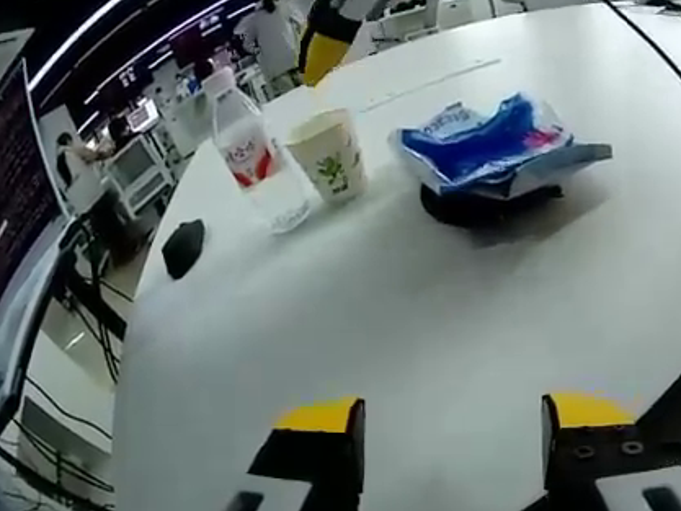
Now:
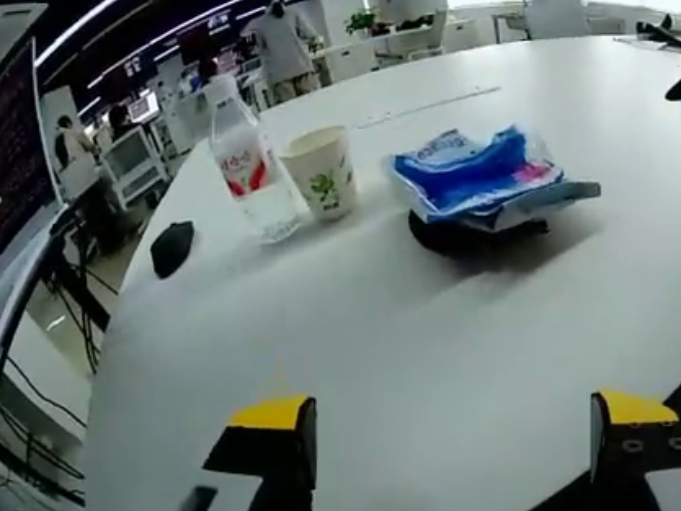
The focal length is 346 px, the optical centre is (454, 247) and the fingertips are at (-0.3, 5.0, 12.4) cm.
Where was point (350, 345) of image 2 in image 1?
[370, 327]
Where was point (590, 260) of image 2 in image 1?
[606, 224]
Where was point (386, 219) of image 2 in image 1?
[396, 198]
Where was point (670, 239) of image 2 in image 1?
out of view
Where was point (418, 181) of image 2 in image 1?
[427, 153]
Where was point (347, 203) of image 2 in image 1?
[355, 185]
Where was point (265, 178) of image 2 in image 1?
[271, 167]
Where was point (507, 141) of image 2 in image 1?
[513, 108]
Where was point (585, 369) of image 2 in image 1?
[605, 340]
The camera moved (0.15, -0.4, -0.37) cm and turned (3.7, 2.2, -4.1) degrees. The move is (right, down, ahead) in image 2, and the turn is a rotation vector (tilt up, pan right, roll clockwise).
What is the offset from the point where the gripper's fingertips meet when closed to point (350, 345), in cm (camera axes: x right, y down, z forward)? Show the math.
In image 1: (370, 327)
Lens distortion: small
Corrected for the turn = (370, 327) rotated by (-3.7, -2.2, 4.1) degrees = (348, 345)
Parallax in x = 348 - 350 = -2 px, too small to triangulate
Depth ≈ 21.8 cm
Right of the camera ≈ -7.0 cm
Down from the camera ≈ 6.5 cm
Offset = (right, down, depth) - fingertips = (-7.0, 6.5, 21.8) - (-0.3, 5.0, 12.4) = (-6.7, 1.5, 9.4) cm
Between the fingers? no
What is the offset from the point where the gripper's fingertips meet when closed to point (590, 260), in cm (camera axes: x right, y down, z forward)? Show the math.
In image 1: (606, 224)
Lens distortion: small
Corrected for the turn = (606, 224) rotated by (-3.7, -2.2, 4.1) degrees = (591, 257)
Parallax in y = 257 - 260 = -3 px, too small to triangulate
Depth ≈ 24.7 cm
Right of the camera ≈ 10.3 cm
Down from the camera ≈ 0.9 cm
Offset = (right, down, depth) - fingertips = (10.3, 0.9, 24.7) - (-0.3, 5.0, 12.4) = (10.6, -4.1, 12.3) cm
Between the fingers? no
